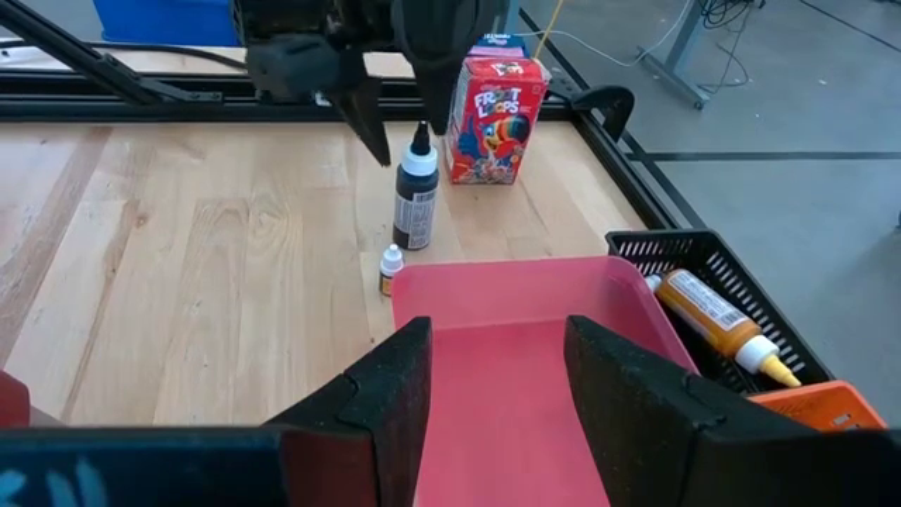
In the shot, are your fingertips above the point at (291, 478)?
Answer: Yes.
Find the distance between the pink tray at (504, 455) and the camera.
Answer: The pink tray sits about 298 mm away.
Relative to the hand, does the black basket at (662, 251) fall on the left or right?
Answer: My answer: right.
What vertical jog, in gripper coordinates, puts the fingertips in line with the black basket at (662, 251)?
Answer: You'd move 83 mm down.
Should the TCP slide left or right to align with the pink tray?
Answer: right
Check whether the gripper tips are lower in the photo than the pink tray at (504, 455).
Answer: No.
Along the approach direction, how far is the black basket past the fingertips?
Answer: Around 283 mm forward.
